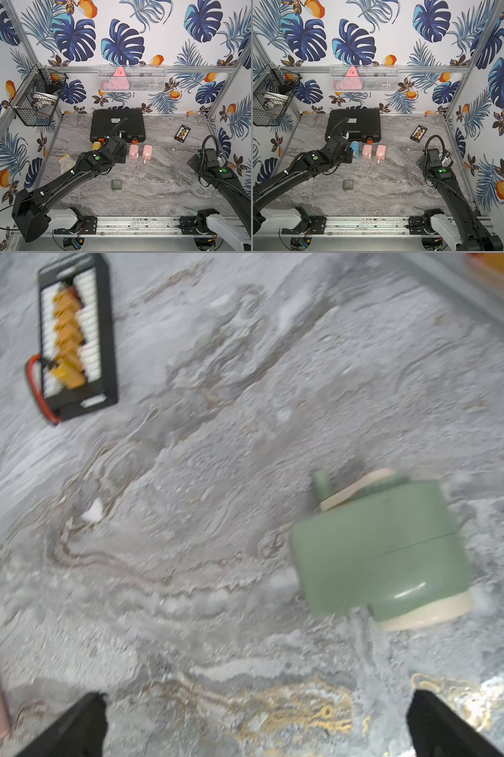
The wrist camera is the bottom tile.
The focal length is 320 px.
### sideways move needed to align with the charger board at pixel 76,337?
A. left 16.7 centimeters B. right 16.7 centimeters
A

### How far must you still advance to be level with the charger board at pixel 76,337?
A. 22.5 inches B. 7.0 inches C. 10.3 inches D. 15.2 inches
C

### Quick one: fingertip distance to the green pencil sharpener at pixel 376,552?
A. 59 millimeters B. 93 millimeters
B

